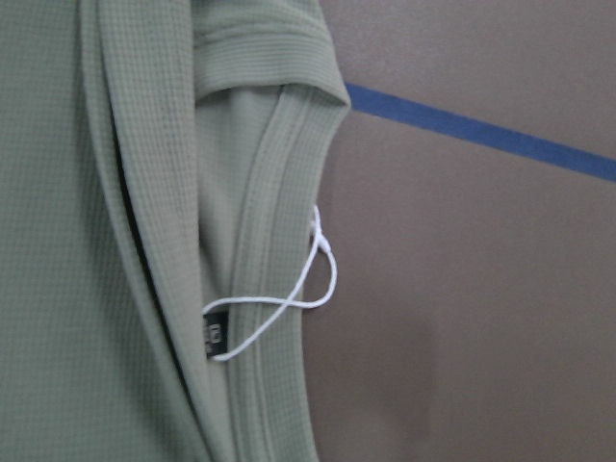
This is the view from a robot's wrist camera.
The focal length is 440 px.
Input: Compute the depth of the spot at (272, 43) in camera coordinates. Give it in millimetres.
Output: 161
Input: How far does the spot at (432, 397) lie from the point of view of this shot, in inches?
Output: 6.7
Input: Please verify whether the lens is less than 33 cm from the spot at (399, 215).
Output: Yes
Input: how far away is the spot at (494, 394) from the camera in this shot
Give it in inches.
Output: 7.0
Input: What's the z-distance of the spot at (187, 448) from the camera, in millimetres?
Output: 143
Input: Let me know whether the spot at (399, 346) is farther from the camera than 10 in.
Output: No
